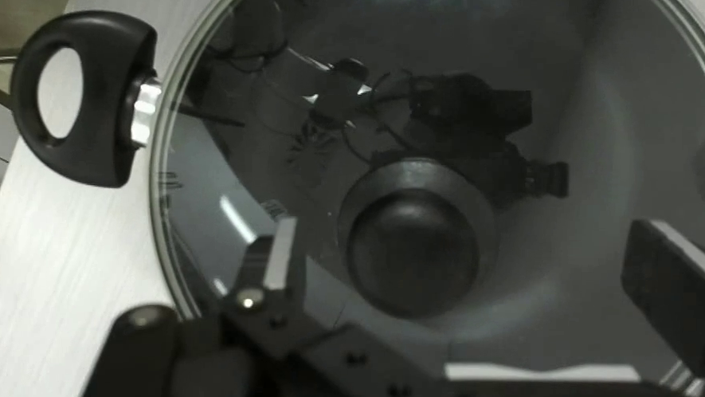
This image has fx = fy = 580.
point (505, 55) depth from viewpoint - 23.1 centimeters
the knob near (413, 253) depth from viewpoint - 19.9 centimeters
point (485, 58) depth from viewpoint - 23.3 centimeters
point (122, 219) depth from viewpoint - 40.5 centimeters
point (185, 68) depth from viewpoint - 25.3 centimeters
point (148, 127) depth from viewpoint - 26.8 centimeters
